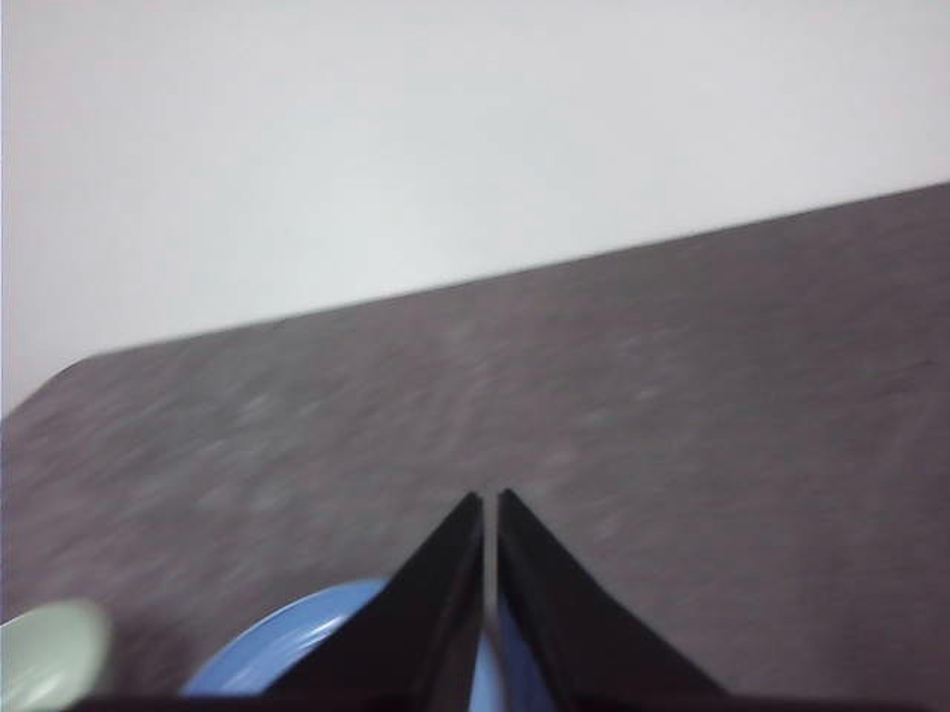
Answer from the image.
### what sideways move puts the gripper in line with the blue plate at pixel 282,654? Roughly is fine.
12 centimeters to the left.

### Robot, how far forward along the tool axis is the blue plate at pixel 282,654 from your fingertips? Roughly is fine.
Approx. 21 centimeters.

### For the hand to aim right at the blue plate at pixel 282,654, up or down according to its camera?
Down.

